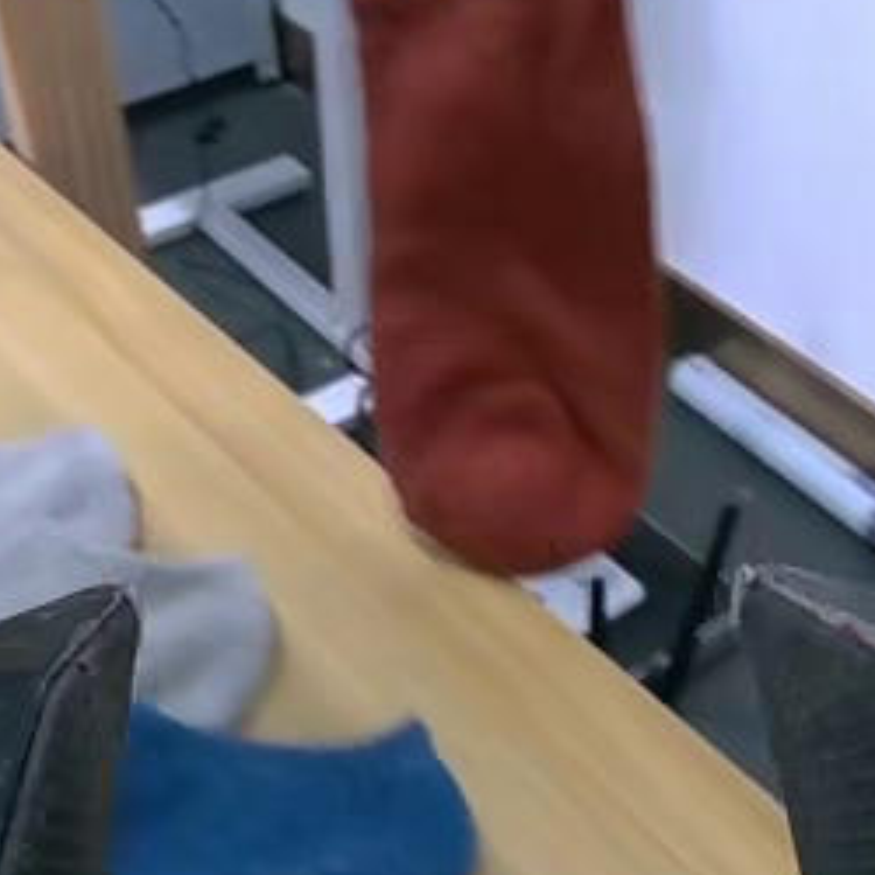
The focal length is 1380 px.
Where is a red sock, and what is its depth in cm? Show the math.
Pixel: (516, 278)
Edges: (372, 209), (648, 195)
Size in pixels = √((648 - 372)² + (209 - 195)²) = 276 px
Actual size ≈ 6.7 cm
Distance = focal length × actual size / size in pixels = 1380 × 6.7 / 276 = 33.5 cm
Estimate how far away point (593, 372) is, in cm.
35.4
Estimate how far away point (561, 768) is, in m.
0.328
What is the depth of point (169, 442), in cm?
42.6
